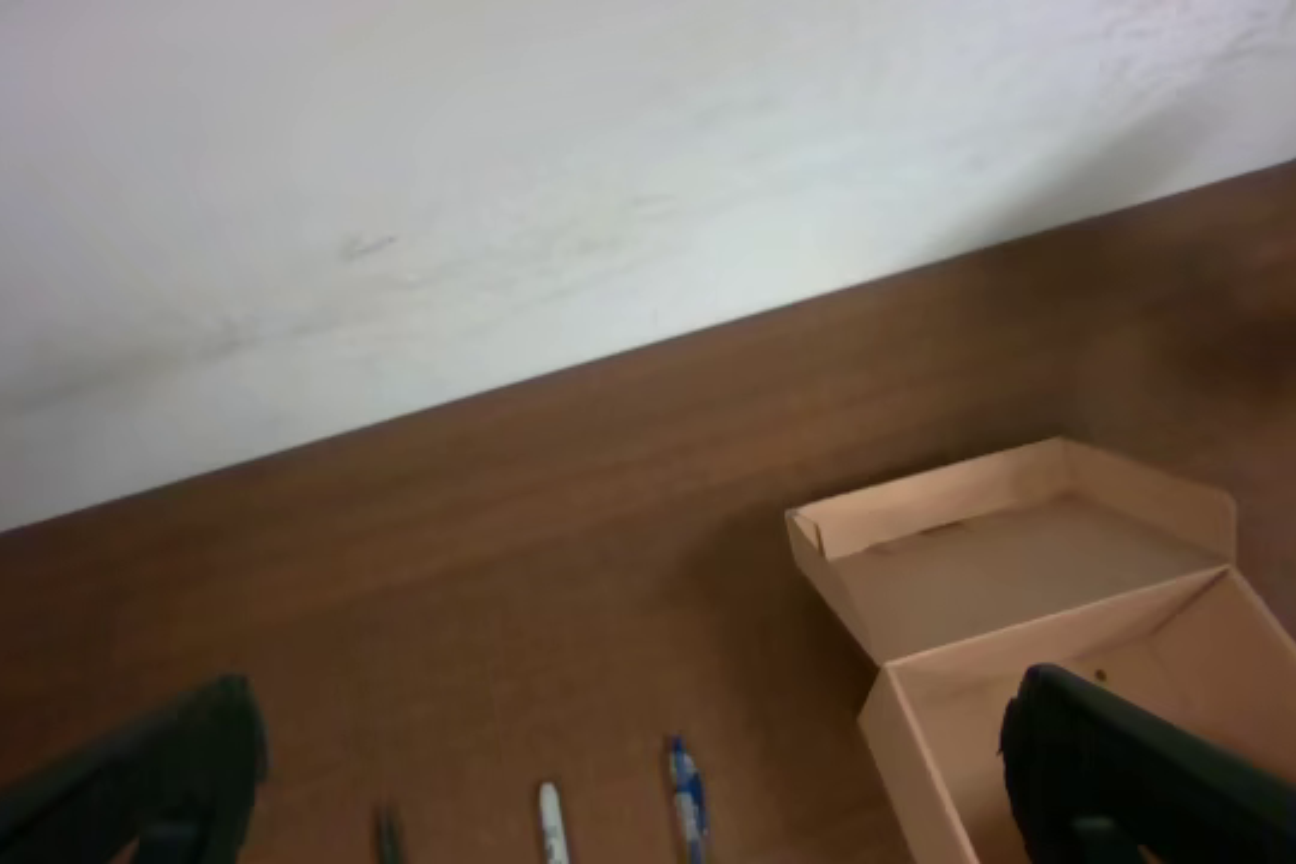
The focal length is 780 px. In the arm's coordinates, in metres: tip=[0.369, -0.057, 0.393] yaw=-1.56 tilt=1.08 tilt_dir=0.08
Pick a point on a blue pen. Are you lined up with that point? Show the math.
Blue pen: at (687, 805)
Going straight down, the gripper lands: below the image
Error right in the image ~ -0.018 m
Error up in the image ~ 0.060 m
Image right, in the arm's axes = (cos(yaw), sin(yaw)) = (cos(-1.56), sin(-1.56)) = (0.011, -1.000)
Image up, in the arm's axes = (-sin(yaw), cos(yaw)) = (1.000, 0.011)
Move = error right * image right + error up * image up = -0.018 * (0.011, -1.000) + 0.060 * (1.000, 0.011) = (0.060, 0.019) m
Goal = tip + move = (0.369, -0.057) + (0.060, 0.019) = (0.429, -0.038) m
Distance to move = sqrt(0.060**2 + 0.019**2) = 0.063 m
Lined up (within 0.02 m)? 0.063 >= 0.02, so no
